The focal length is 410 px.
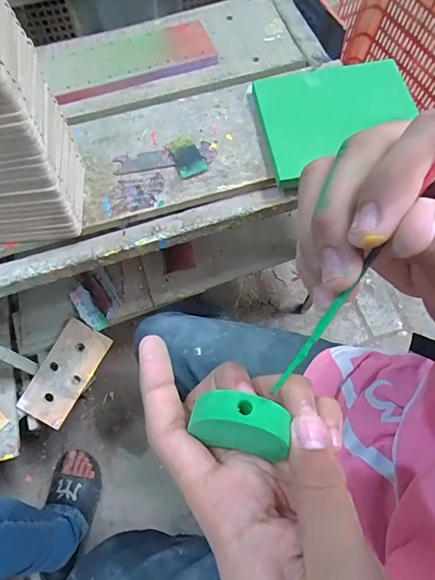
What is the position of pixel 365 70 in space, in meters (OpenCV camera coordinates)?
(0.203, -0.301, 0.559)

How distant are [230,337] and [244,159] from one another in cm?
24.2

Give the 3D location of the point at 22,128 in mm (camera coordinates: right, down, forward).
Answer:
(-177, -147, 371)

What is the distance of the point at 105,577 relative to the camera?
490 millimetres

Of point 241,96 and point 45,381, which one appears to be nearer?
point 241,96

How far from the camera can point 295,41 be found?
2.127 ft

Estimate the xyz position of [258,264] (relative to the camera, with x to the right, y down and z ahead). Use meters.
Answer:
(0.081, -0.051, 0.808)

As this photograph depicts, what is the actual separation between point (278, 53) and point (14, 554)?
87.6 centimetres

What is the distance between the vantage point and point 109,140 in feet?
1.886

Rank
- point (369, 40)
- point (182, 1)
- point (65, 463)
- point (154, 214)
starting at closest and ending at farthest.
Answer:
point (154, 214) → point (182, 1) → point (65, 463) → point (369, 40)

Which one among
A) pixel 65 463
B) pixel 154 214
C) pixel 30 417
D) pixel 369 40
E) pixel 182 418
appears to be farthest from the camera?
pixel 369 40

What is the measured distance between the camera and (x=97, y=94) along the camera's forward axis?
1.984 ft

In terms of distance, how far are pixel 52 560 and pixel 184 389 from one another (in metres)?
0.558

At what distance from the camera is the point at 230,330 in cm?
56.7

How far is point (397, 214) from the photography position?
4.43 inches

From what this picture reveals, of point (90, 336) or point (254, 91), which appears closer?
point (254, 91)

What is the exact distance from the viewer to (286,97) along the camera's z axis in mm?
562

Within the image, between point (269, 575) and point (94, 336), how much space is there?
69.5 centimetres

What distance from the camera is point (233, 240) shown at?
0.818 m

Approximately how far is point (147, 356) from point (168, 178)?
15.98 inches

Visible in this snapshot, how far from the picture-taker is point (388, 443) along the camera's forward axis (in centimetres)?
38.6

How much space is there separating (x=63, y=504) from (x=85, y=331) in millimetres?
408
